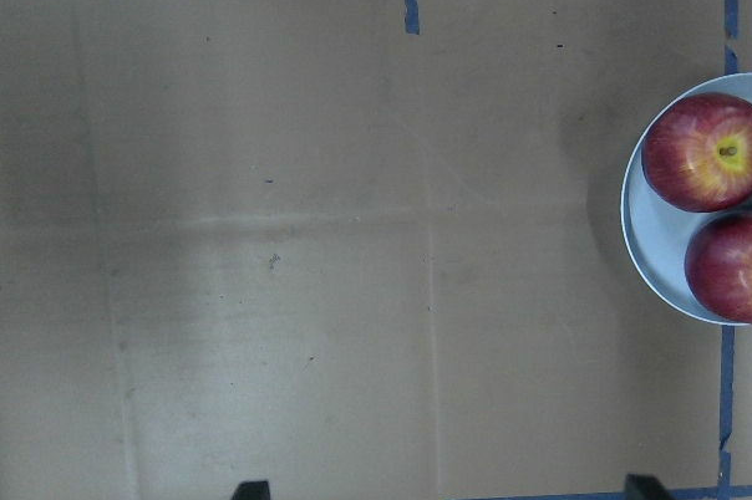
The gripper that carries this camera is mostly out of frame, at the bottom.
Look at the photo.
1. I need to center on the streaky pink-red apple at pixel 710,147. Shift left or right?
right
2. What's the approach-axis offset to the streaky pink-red apple at pixel 710,147 from the fingertips? [meters]
0.219 metres in the pointing direction.
3. How far is the streaky pink-red apple at pixel 710,147 from the tool's pointing line, up or down, in the wrist camera image? [meters]
Estimate: 0.123 metres up.
